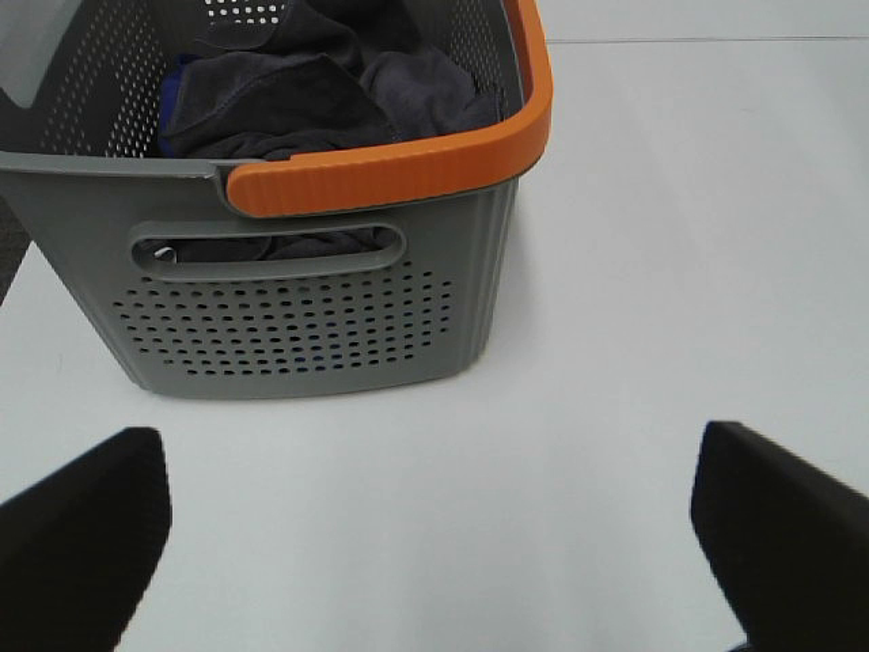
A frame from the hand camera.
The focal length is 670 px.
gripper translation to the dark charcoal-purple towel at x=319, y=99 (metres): left 0.065, up 0.038, forward 0.333
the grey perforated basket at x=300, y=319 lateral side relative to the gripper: left
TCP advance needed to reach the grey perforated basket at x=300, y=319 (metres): 0.215
